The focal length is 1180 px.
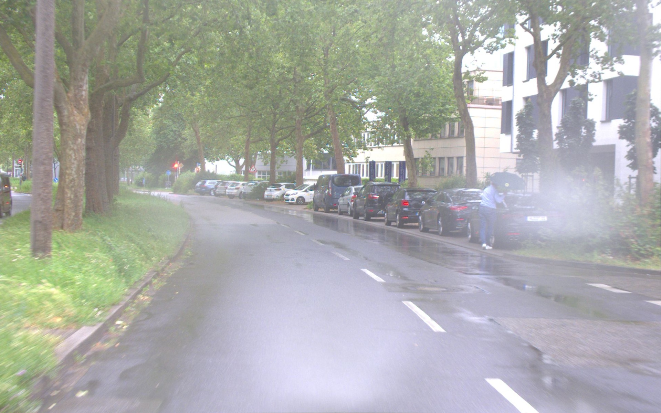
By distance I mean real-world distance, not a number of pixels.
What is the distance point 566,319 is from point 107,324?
17.5 ft

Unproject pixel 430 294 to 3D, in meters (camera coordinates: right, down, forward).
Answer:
(1.42, 1.27, 16.40)

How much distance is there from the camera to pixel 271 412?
7.97 meters

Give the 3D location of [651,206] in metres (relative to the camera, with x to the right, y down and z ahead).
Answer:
(6.71, 0.08, 24.44)

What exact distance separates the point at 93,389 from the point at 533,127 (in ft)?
179

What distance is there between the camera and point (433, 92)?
55.6 meters

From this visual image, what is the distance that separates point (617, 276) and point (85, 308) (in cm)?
1092

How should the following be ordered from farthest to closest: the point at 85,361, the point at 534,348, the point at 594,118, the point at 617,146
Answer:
the point at 617,146 > the point at 594,118 > the point at 534,348 > the point at 85,361

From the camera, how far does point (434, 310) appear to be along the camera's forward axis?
13.9m

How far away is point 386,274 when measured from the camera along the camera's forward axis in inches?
768

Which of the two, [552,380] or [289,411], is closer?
[289,411]

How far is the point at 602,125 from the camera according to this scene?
53.1 metres

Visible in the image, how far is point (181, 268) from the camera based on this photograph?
20.0 metres

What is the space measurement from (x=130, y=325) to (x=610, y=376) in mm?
5238

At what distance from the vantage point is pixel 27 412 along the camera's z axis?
7.36 m

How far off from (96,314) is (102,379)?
2816 mm

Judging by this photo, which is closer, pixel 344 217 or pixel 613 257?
pixel 613 257

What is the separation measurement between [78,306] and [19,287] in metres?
0.81

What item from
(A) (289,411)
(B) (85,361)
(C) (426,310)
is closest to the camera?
(A) (289,411)

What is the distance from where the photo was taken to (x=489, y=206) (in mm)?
28301

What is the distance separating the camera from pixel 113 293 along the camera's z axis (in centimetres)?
1310

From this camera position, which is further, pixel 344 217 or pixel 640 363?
pixel 344 217

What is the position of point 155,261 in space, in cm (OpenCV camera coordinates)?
(-283, 95, 1928)
